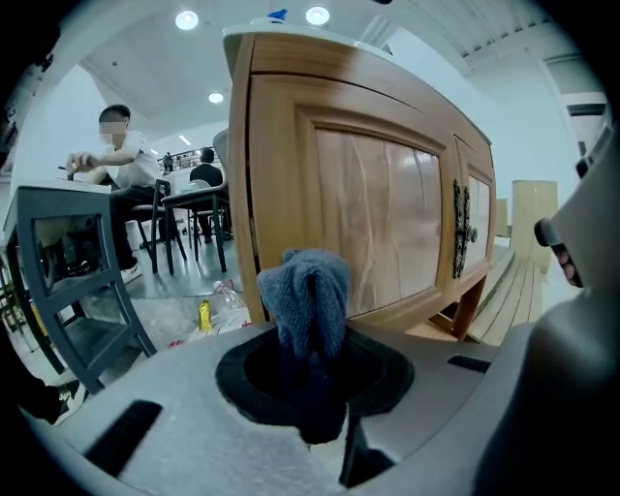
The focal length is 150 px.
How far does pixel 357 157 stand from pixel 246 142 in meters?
0.090

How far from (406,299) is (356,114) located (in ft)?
0.683

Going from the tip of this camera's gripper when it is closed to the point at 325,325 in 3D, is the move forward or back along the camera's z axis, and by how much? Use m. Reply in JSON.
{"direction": "back", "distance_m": 0.038}

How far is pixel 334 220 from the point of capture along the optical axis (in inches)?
4.59

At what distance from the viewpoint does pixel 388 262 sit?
0.140 metres

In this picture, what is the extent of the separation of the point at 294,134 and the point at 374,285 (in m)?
0.152

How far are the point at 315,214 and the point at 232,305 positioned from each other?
0.482 metres

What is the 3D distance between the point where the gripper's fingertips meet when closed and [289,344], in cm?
4.2

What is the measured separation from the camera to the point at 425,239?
0.151m

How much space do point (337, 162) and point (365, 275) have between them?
0.345 feet

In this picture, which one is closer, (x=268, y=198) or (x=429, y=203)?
(x=268, y=198)

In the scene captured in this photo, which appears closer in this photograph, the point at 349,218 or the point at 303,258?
the point at 303,258

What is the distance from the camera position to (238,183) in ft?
0.285

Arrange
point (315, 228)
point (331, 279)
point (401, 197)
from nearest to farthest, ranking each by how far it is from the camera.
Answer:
point (331, 279) → point (315, 228) → point (401, 197)

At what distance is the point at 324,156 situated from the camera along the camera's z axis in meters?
0.106

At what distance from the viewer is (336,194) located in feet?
0.373

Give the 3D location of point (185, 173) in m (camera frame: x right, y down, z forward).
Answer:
(-4.314, -2.494, 3.840)

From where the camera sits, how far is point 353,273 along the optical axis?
13.0 centimetres

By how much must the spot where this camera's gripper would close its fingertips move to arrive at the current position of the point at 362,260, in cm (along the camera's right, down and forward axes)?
(4.0, -4.0, 2.0)

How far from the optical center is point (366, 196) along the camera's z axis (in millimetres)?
121

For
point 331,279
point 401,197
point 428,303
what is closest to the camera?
point 331,279

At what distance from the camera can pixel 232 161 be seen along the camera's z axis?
0.271 ft

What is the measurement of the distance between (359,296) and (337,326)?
71mm

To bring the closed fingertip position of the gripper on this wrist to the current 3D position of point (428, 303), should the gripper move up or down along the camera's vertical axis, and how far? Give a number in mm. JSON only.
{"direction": "down", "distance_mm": 31}

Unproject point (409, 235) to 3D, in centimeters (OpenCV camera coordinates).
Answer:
(10.8, -1.1, 14.3)

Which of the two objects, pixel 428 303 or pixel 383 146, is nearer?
pixel 383 146

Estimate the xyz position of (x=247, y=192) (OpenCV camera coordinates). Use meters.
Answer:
(-0.042, -0.036, 0.090)
